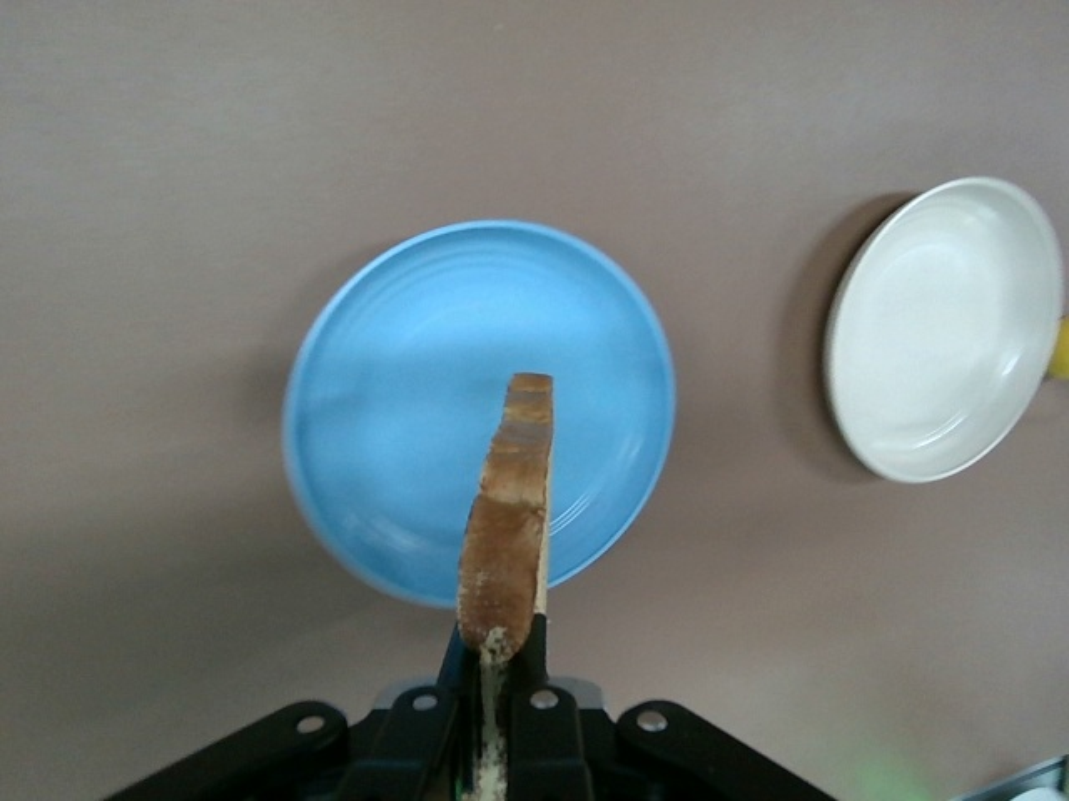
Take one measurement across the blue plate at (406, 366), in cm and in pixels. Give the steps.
Real size ≈ 20.8 cm
Edges: (284, 450), (672, 369)
Apparent size = √((672 - 284)² + (450 - 369)²) = 396 px
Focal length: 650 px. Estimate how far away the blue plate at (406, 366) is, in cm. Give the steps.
Depth = focal length × real size / apparent size = 650 × 20.8 / 396 = 34.1 cm
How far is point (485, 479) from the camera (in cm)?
14.8
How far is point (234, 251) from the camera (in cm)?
28.8
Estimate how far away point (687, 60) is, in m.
0.339
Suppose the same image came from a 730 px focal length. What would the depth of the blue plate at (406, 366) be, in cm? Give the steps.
Depth = focal length × real size / apparent size = 730 × 20.8 / 396 = 38.3 cm
